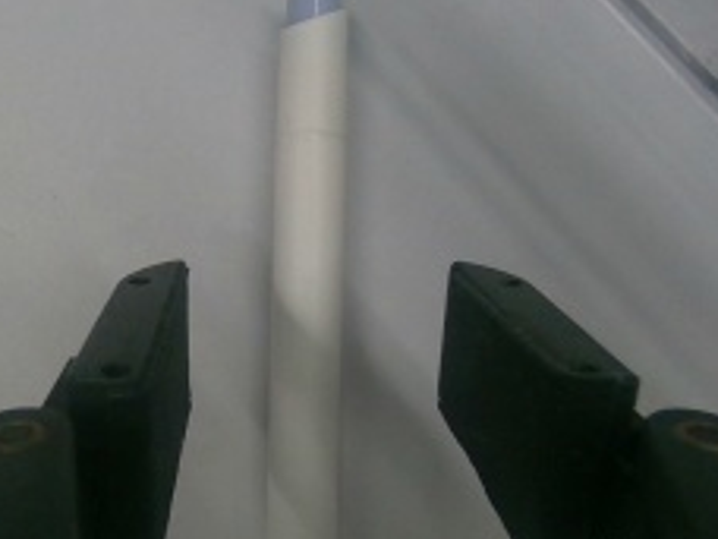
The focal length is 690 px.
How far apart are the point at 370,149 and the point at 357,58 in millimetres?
19

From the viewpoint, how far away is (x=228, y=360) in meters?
0.128

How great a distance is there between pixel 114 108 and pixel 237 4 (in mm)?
32

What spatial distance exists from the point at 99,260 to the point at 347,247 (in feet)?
0.159

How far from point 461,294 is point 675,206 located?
7.0 centimetres

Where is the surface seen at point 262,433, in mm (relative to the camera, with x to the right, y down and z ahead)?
(-18, 31, 128)

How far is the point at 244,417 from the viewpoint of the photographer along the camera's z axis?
0.419 ft

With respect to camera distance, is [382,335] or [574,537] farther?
[382,335]

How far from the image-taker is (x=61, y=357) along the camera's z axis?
0.409ft

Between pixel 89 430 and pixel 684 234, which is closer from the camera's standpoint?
pixel 89 430

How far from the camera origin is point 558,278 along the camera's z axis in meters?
0.137

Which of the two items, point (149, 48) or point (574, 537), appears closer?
point (574, 537)

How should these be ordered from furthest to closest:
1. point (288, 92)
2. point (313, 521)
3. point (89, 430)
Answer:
point (288, 92) → point (313, 521) → point (89, 430)

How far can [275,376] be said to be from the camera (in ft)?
0.357

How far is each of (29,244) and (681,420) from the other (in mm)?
111

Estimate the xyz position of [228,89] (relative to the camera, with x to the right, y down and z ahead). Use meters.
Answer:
(-0.026, -0.036, 0.134)

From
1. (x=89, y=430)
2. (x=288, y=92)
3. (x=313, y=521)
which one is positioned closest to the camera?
(x=89, y=430)

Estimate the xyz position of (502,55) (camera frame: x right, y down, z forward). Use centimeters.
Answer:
(2.7, -4.2, 14.0)

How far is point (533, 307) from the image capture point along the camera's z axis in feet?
0.284

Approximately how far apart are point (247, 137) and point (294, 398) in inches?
2.22

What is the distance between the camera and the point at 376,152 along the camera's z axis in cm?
13.5

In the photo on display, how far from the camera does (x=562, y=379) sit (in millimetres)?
73

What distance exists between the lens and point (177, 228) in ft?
0.426
